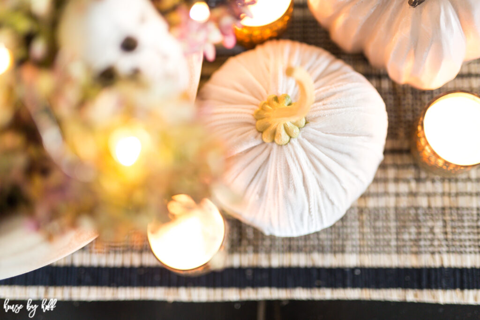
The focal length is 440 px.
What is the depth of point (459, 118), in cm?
37.8
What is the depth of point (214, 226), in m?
0.37
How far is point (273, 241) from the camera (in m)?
0.39
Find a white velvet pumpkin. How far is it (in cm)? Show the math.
Position in the image: (308, 157)
Edge pixels: (269, 41), (319, 228)
Apparent span = sqrt((319 - 269)^2 + (228 - 41)^2) = 194 px
Actual span: about 14.8 cm
Distance = focal length * actual span / apparent span = 440 * 14.8 / 194 = 33.6 cm
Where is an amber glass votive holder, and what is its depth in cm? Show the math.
Position in the image: (199, 268)
Edge pixels: (157, 260), (227, 252)
Apparent span = sqrt((227 - 157)^2 + (260 - 252)^2) = 70 px
Actual span: about 5.9 cm
Distance = focal length * actual span / apparent span = 440 * 5.9 / 70 = 37.1 cm
